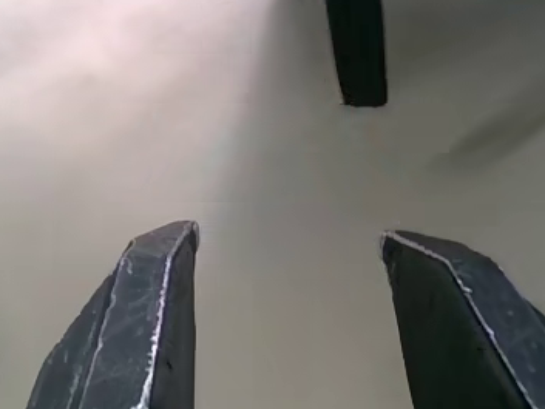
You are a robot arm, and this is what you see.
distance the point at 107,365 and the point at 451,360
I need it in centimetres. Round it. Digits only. 4
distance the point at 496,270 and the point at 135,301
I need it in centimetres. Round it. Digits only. 4
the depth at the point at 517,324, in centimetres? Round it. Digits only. 7
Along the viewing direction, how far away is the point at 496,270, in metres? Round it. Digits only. 0.08
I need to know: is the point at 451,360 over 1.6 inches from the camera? yes
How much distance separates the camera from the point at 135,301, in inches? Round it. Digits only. 3
